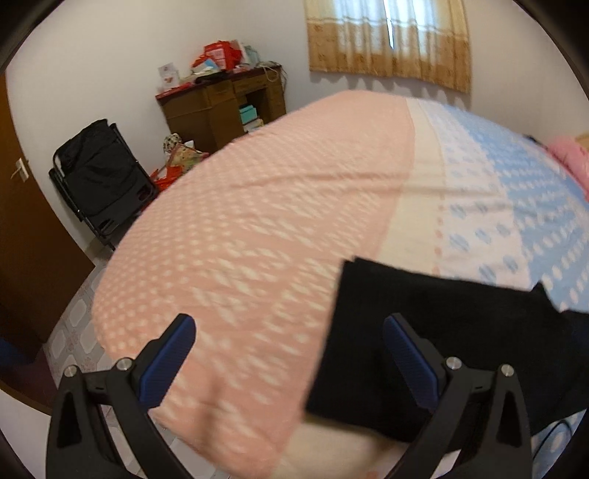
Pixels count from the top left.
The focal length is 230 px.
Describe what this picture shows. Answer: It shows a bedroom with a large bed under a patterned peach, cream and blue cover, a piece of black clothing or cloth lying on it, and a wooden cabinet and a folded black item by the walls.
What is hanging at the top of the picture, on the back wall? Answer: Patterned yellowish curtains
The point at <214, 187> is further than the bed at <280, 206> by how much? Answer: The point at <214, 187> is 5 centimeters farther back.
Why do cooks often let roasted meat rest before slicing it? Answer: Resting helps the meat keep more of its juices when it is cut.
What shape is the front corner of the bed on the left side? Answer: It is rounded.
